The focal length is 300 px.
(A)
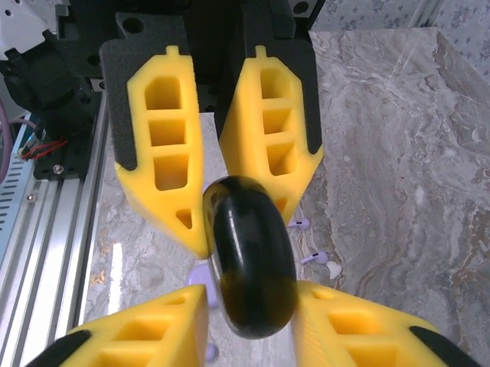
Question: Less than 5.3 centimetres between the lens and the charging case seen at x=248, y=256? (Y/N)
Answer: N

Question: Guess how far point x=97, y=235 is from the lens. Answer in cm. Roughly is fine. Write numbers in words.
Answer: thirty-eight centimetres

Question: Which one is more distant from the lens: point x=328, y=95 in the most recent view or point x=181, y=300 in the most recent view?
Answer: point x=328, y=95 in the most recent view

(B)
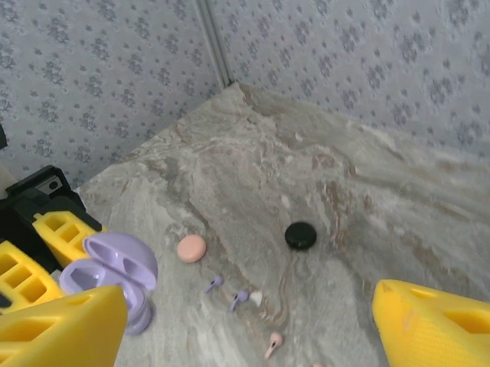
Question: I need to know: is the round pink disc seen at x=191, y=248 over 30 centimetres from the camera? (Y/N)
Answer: Y

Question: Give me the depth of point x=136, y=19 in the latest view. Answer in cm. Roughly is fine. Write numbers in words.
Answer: seventy-one centimetres

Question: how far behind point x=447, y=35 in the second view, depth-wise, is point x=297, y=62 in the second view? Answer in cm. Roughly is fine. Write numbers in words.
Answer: twenty-five centimetres

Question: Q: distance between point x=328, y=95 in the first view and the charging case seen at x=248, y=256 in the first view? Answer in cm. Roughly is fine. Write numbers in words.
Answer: fifty-three centimetres

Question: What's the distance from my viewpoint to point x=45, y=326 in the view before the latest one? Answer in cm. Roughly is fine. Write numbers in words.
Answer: thirty-two centimetres

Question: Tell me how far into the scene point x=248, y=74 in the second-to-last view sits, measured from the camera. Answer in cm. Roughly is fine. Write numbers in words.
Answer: ten centimetres

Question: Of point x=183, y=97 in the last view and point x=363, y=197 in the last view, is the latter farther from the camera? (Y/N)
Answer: N

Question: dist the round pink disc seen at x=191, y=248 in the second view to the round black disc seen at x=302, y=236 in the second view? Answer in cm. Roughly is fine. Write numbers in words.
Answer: eighteen centimetres

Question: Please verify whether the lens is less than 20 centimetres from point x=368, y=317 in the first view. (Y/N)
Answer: Y

